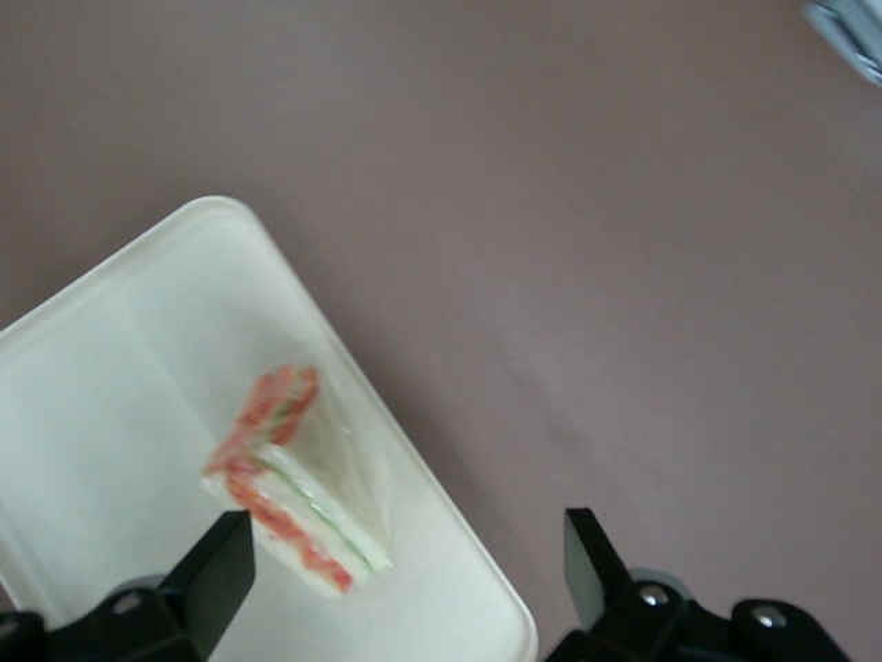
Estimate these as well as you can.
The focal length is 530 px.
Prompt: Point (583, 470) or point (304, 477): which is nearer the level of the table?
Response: point (583, 470)

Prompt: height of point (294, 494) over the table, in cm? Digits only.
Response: 6.7

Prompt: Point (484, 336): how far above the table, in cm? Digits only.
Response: 0.0

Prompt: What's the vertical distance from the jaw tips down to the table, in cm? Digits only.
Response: 20.3

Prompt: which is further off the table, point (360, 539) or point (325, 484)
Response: point (325, 484)

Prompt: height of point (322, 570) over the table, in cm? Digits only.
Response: 3.0

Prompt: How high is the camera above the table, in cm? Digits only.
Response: 36.2

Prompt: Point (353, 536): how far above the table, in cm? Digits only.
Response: 3.2

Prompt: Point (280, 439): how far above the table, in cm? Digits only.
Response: 7.5

